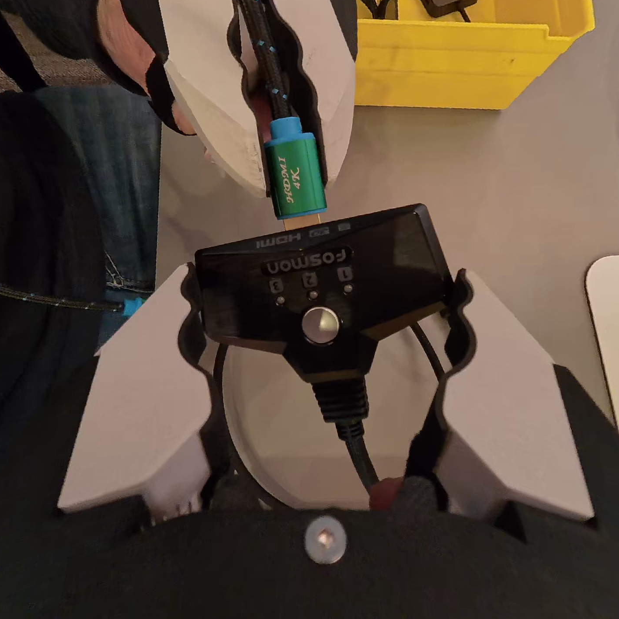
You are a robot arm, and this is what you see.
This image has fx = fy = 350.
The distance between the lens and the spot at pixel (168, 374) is 0.08 m.
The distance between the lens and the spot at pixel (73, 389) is 0.08 m.
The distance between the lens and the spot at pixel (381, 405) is 0.31 m.
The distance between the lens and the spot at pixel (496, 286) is 0.33 m.
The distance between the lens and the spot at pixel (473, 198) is 0.34 m.
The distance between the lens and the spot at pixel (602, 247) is 0.33 m.
